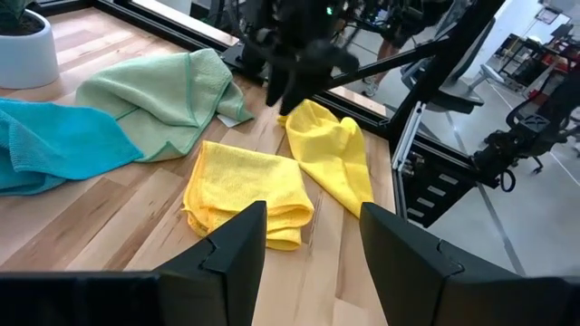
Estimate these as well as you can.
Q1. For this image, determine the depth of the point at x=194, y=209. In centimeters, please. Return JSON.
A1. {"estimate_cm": 34.2}

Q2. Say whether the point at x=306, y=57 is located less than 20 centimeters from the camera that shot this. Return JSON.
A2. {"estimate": false}

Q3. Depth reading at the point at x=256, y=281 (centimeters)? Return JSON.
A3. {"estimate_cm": 9.1}

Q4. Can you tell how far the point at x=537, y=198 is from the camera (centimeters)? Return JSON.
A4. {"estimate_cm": 306.6}

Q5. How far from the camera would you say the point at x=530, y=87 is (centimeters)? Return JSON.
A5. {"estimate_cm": 476.4}

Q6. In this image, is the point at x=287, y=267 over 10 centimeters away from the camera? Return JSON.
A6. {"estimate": true}

